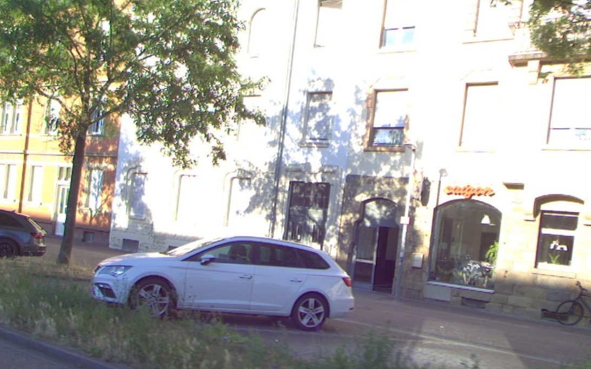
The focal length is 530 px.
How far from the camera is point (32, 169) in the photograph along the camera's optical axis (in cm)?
2940

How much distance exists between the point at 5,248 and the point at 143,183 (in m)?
10.5

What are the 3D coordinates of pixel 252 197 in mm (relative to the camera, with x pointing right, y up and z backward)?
(-1647, -512, -20876)

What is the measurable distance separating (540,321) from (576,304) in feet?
3.26

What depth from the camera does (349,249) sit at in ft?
61.0

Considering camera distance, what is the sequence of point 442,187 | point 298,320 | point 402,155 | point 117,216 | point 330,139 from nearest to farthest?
point 298,320, point 442,187, point 402,155, point 330,139, point 117,216

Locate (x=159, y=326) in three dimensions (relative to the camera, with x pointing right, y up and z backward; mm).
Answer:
(-1844, -1863, -7117)

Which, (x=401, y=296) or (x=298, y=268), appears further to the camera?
(x=401, y=296)

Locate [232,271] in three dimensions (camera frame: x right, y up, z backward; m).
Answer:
(-1.01, -1.33, -8.41)

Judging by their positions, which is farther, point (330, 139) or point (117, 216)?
point (117, 216)

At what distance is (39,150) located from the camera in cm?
2902

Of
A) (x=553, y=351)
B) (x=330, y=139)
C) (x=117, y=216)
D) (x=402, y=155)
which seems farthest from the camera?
(x=117, y=216)

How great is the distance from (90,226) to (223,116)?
1580cm

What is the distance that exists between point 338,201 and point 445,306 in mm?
5262

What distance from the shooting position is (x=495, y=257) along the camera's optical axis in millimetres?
15920

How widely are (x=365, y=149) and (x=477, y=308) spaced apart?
20.8ft

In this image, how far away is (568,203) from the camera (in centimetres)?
1486

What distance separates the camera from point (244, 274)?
848 centimetres

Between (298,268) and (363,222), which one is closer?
(298,268)

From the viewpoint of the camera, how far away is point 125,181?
25088 mm

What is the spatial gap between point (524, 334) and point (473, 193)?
535cm

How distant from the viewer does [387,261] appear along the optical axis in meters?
21.9

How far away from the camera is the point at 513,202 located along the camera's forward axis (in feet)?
51.2
